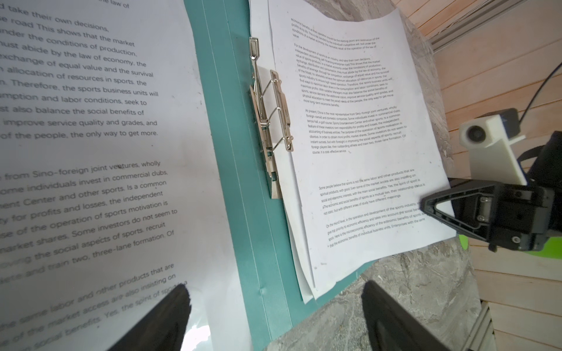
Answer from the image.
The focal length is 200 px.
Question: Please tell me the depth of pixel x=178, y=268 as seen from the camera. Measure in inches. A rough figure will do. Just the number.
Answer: 5

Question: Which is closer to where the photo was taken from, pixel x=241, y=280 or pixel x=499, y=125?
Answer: pixel x=241, y=280

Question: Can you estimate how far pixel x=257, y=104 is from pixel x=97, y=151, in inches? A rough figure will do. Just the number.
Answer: 5

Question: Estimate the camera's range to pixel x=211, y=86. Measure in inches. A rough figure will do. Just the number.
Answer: 6

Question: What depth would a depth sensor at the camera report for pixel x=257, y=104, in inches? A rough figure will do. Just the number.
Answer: 7

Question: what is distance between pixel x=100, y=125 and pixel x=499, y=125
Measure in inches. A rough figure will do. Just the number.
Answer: 14

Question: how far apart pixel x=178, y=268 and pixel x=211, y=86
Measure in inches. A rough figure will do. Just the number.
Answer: 5

